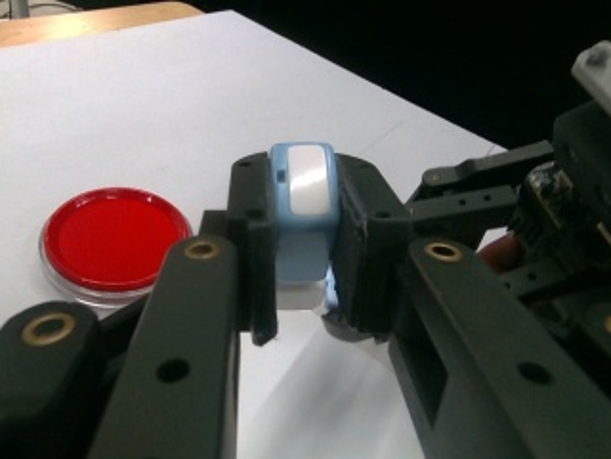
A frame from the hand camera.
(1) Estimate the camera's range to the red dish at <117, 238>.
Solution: 21.8 cm.
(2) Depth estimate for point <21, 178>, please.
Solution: 24.4 cm.
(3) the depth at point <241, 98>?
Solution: 40.1 cm.
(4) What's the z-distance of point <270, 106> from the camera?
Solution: 40.7 cm.
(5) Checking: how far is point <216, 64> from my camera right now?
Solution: 44.2 cm.
